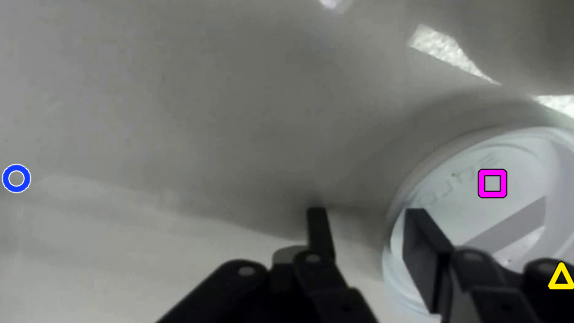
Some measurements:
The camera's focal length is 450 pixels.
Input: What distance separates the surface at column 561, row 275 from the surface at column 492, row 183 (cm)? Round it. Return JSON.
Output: {"answer_cm": 6}
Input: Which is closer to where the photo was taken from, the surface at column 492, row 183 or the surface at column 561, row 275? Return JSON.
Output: {"answer": "surface at column 561, row 275"}
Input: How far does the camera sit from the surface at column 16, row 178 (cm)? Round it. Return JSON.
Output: {"answer_cm": 15}
